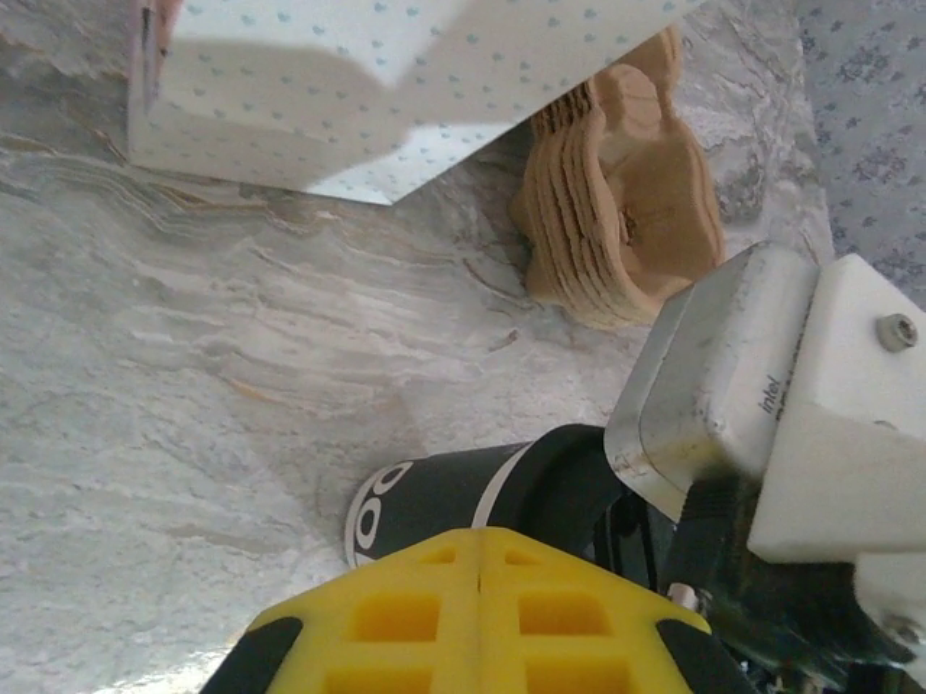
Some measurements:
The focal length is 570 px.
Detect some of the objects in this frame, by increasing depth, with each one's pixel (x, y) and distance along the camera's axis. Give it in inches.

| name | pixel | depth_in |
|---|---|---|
| black cup | [553, 489] | 6.4 |
| white box with hearts | [363, 100] | 7.2 |
| brown cardboard cup carrier | [615, 204] | 10.2 |

